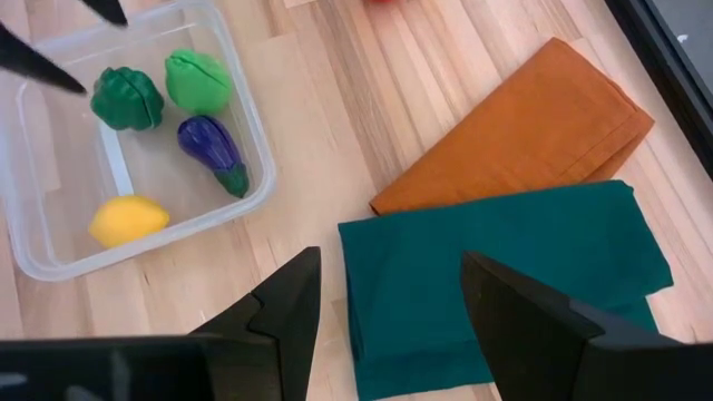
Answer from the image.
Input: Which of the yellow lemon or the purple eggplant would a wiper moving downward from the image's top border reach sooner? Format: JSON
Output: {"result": "the purple eggplant"}
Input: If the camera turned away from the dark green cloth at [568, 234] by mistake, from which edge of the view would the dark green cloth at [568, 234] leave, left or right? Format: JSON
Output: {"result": "right"}
